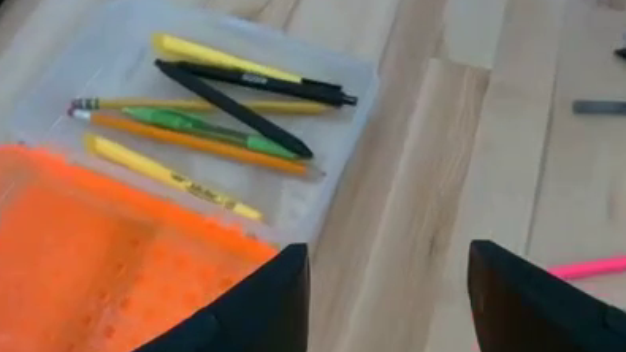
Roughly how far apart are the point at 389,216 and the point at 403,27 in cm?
15.5

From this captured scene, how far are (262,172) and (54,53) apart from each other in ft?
0.67

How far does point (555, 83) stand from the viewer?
1.141 feet

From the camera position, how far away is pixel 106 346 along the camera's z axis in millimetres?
298

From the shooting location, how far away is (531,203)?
0.31m

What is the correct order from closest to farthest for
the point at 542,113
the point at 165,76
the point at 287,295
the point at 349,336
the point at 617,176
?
the point at 287,295, the point at 349,336, the point at 617,176, the point at 542,113, the point at 165,76

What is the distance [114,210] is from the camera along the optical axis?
336 mm

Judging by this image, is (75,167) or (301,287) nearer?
(301,287)

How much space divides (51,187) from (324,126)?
0.18m

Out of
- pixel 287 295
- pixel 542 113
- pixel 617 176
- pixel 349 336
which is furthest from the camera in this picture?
pixel 542 113

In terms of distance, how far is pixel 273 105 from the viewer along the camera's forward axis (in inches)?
14.02

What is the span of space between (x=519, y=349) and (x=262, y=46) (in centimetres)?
33.7

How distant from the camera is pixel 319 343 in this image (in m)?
0.29

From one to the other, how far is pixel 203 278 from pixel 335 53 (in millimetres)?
181

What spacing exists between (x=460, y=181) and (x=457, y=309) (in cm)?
8.2

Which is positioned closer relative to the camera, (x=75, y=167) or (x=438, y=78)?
(x=75, y=167)

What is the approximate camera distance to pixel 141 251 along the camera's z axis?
0.32 metres

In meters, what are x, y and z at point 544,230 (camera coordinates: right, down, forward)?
(0.140, 0.033, 0.301)

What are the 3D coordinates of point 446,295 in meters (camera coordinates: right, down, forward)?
(0.077, 0.069, 0.291)

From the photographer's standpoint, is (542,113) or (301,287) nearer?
(301,287)

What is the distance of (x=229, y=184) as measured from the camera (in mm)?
337

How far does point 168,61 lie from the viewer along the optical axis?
1.259ft

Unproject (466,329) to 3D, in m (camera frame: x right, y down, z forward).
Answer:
(0.086, 0.086, 0.282)
